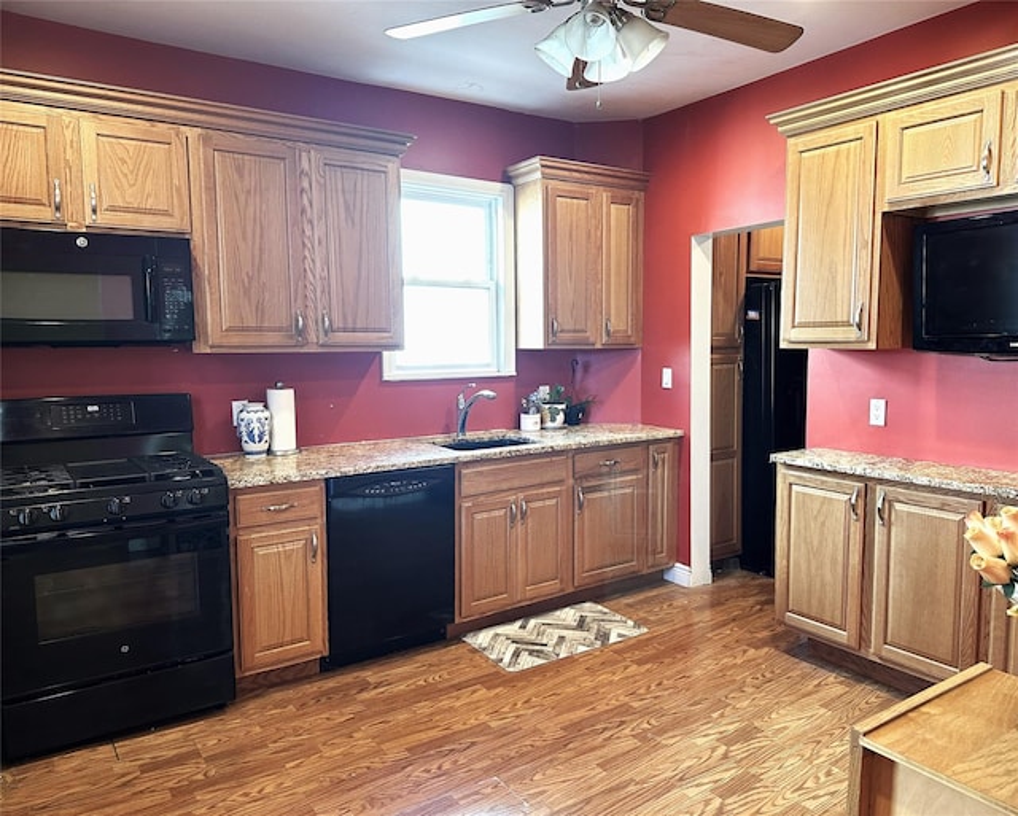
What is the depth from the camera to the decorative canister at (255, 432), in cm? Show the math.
Edge pixels: (252, 401), (252, 455)
Physical span parallel to the image plane ≈ 24.6 cm
Apparent span = 455 - 401 = 54 px
Focal length ≈ 730 px
Depth = focal length * physical span / apparent span = 730 * 24.6 / 54 = 332.6 cm
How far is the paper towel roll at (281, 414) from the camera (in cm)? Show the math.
Edge pixels: (278, 382), (284, 454)
Physical span parallel to the image plane ≈ 33.9 cm
Apparent span = sqrt((284 - 278)^2 + (454 - 382)^2) = 72 px
Depth = focal length * physical span / apparent span = 730 * 33.9 / 72 = 343.7 cm
